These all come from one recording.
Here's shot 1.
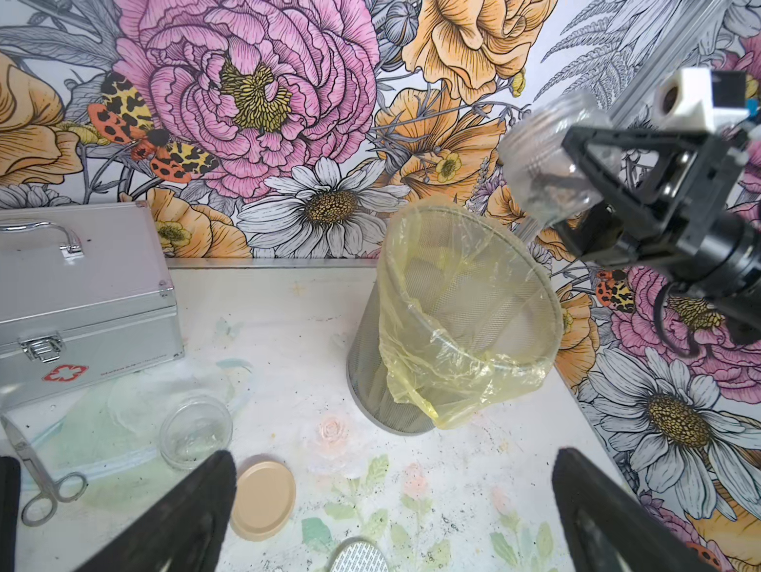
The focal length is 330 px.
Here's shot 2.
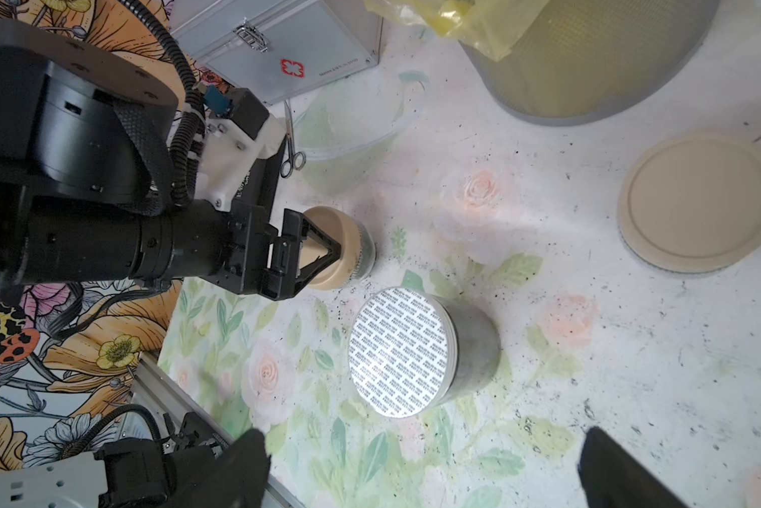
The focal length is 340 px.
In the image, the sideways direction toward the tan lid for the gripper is right.
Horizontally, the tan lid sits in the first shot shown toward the left.
